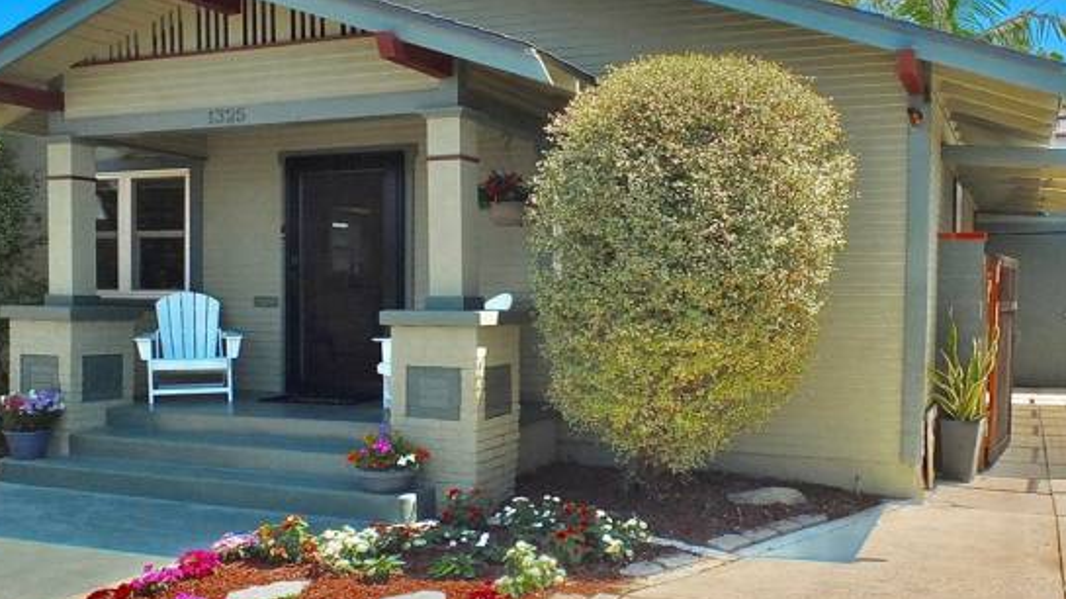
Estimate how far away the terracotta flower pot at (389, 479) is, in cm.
627.7
